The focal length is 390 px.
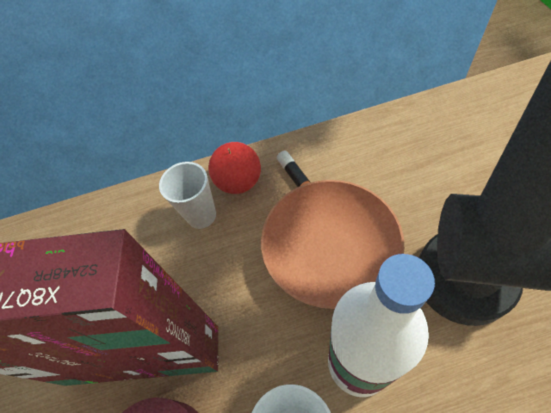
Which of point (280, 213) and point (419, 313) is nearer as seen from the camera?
point (419, 313)

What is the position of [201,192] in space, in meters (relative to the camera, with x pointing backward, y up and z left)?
(-0.510, 0.019, 0.098)

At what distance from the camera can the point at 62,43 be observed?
67.5 cm

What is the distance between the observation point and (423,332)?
11.57 inches

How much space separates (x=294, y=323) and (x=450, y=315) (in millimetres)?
193

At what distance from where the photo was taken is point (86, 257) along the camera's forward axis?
0.850 feet

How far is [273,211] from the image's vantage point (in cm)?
54.0

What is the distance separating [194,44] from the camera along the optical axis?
0.750 meters

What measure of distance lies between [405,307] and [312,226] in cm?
35.8

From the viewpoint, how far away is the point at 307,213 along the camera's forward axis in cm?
57.0

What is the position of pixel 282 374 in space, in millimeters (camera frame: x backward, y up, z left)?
(-477, -207, -9)

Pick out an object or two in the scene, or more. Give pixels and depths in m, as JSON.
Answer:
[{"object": "box", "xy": [96, 313], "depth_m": 0.245}, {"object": "cup", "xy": [186, 187], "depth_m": 0.573}, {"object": "battery", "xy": [292, 169], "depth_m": 0.606}, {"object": "bowl", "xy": [329, 240], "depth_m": 0.557}]

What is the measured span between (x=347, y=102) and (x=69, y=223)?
71.6cm

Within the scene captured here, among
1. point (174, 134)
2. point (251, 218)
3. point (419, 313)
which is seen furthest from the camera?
point (174, 134)

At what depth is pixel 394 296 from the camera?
0.697ft

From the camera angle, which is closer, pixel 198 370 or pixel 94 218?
pixel 198 370

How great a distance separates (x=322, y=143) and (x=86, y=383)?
0.485m

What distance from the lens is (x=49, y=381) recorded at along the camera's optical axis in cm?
45.8
